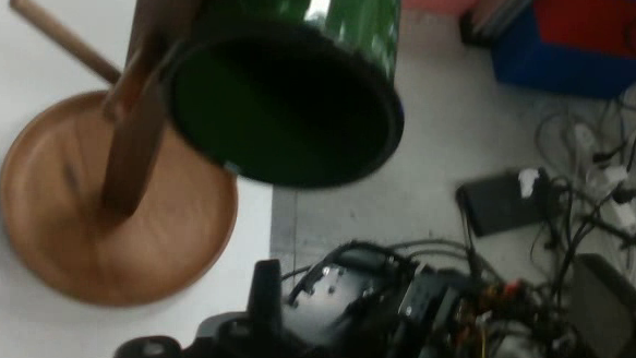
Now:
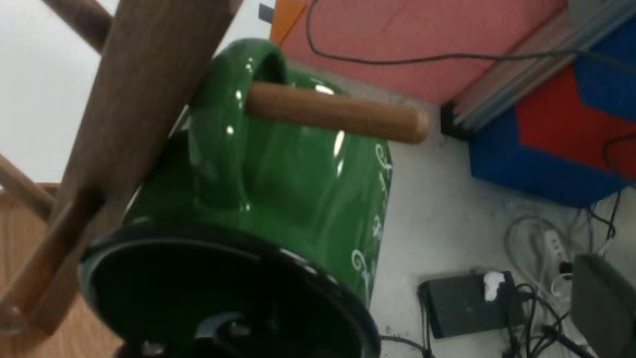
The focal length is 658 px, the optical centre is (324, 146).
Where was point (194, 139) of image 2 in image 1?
out of view
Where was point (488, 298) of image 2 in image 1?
[524, 195]
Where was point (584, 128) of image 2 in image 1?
[602, 16]
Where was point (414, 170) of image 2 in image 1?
[438, 83]
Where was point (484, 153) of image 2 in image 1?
[507, 57]
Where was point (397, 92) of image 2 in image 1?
[413, 9]
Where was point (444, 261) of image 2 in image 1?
[478, 165]
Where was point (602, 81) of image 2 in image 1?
out of view
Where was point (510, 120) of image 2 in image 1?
[528, 20]
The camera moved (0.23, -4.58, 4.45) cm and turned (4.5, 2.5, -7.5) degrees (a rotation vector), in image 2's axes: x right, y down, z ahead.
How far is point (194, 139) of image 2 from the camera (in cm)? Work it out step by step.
Same point in image 1: out of view, so can't triangulate
Depth ≈ 17.0 cm
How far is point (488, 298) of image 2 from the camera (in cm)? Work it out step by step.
Same point in image 1: (524, 195)
Lens distortion: small
With the camera's turn undone = (524, 195) rotated by (-4.5, -2.5, 7.5) degrees = (484, 270)
Disparity in y = 270 - 298 = -28 px
Pixels from centre = 270 - 146 = 124 px
Depth = (focal length * move down - pixels from centre * move ahead) / disparity = (658 * (-4.58) - 124 * 4.45) / (-28) = (-3013.64 - 551.8) / (-28) = -3565.44 / (-28) = 127.3 cm
